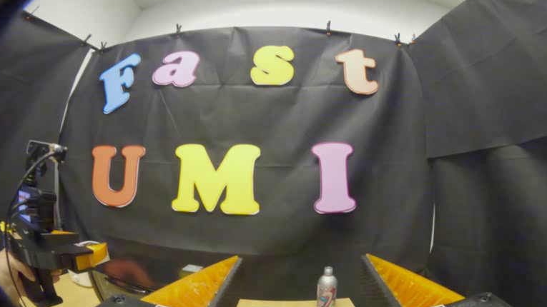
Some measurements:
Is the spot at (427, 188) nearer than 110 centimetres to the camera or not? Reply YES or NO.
YES
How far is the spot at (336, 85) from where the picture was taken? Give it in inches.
Roughly 37.9 inches.
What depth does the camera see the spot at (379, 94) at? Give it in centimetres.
That's 94.5 centimetres.
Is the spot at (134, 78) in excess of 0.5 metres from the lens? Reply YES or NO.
YES
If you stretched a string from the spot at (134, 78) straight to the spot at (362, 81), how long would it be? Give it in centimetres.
~111.0 centimetres
